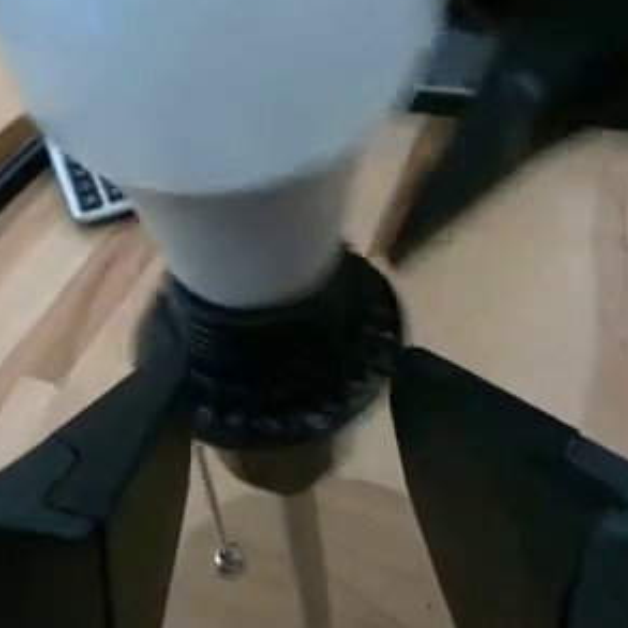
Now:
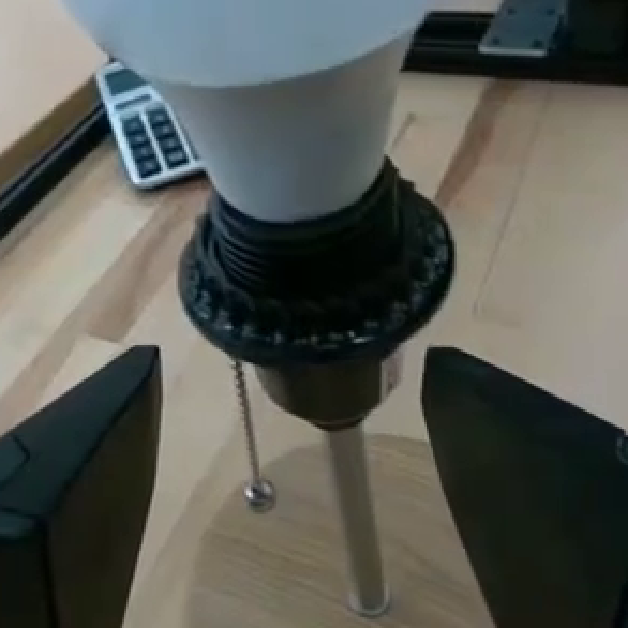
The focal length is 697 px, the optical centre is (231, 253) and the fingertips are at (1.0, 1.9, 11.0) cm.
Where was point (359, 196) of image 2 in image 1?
[318, 287]
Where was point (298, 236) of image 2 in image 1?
[258, 323]
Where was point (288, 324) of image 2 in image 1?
[247, 406]
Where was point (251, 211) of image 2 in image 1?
[210, 296]
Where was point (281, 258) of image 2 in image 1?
[241, 345]
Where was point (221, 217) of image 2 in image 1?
[179, 299]
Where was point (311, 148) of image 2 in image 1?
[274, 249]
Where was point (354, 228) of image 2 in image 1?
[312, 315]
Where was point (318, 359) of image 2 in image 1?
[277, 442]
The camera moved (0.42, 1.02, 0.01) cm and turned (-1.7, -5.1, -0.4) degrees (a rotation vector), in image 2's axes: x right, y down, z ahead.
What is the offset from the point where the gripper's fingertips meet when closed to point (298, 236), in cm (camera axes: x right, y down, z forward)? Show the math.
Match in image 1: (258, 323)
Lens distortion: small
Without the rotation = (258, 323) rotated by (1.7, 5.1, 0.4) degrees = (320, 303)
Parallax in y = 303 − 236 = 67 px
Pixels from centre = 303 − 253 = 50 px
Depth = (focal length × move down − pixels from centre × move ahead) / parallax = (697 × 1.02 − 50 × 0.01) / 67 = (710.94 − 0.5) / 67 = 710.44 / 67 = 10.6 cm
Right of the camera = (x − centre x) × depth / focal length = (298 − 231) × 10.6 / 697 = 1.0 cm
Down from the camera = (y − centre y) × depth / focal length = (236 − 253) × 10.6 / 697 = -0.3 cm
From the fingertips = (right, down, depth) − fingertips = (1.0, -0.3, 10.6) − (1.0, 1.9, 11.0) = (0.0, -2.2, -0.4) cm
If I closed now, would that point be between the fingertips? no
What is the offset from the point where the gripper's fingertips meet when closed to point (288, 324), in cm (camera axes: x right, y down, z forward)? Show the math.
Match in image 1: (247, 406)
Lens distortion: small
Without the rotation = (247, 406) rotated by (1.7, 5.1, 0.4) degrees = (308, 386)
Parallax in y = 386 − 324 = 62 px
Pixels from centre = 386 − 253 = 133 px
Depth = (focal length × move down − pixels from centre × move ahead) / parallax = (697 × 1.02 − 133 × 0.01) / 62 = (710.94 − 1.33) / 62 = 709.61 / 62 = 11.4 cm
Right of the camera = (x − centre x) × depth / focal length = (288 − 231) × 11.4 / 697 = 0.9 cm
Down from the camera = (y − centre y) × depth / focal length = (324 − 253) × 11.4 / 697 = 1.2 cm
From the fingertips = (right, down, depth) − fingertips = (0.9, 1.2, 11.4) − (1.0, 1.9, 11.0) = (-0.1, -0.7, 0.4) cm
If I closed now, would that point be between the fingertips? maybe
